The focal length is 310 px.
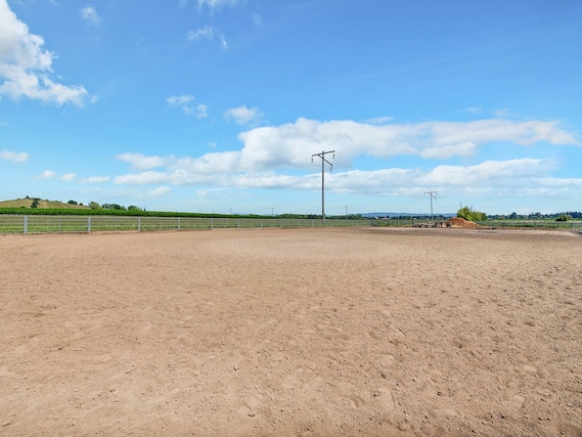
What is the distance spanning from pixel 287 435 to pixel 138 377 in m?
1.85

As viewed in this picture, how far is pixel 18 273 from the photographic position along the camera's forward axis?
8.09 meters

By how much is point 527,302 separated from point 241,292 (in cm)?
569

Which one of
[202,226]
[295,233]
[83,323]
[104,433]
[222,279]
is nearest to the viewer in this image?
[104,433]

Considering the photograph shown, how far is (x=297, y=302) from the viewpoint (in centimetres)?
610

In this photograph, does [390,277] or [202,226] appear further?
[202,226]

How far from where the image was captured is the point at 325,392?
327 centimetres

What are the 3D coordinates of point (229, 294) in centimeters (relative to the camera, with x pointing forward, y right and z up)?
(661, -131, -162)

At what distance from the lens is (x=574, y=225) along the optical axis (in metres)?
39.0

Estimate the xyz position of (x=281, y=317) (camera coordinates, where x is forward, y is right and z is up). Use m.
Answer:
(5.28, -0.16, -1.68)

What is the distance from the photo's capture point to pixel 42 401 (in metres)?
2.97

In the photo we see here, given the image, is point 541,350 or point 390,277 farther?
point 390,277

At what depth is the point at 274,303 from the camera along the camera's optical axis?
237 inches

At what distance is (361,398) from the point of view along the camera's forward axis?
126 inches

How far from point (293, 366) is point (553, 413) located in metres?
2.52

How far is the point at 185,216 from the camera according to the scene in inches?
1872

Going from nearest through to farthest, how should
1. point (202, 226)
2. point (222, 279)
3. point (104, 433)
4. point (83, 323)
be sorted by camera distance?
point (104, 433) < point (83, 323) < point (222, 279) < point (202, 226)

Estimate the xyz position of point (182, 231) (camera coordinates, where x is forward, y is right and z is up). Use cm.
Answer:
(2878, -1015, -128)

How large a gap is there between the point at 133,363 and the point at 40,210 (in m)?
42.7

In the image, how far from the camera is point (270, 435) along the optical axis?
2.69 m

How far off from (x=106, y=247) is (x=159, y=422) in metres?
13.8

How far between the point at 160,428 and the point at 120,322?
2779 millimetres

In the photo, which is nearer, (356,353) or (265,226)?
(356,353)
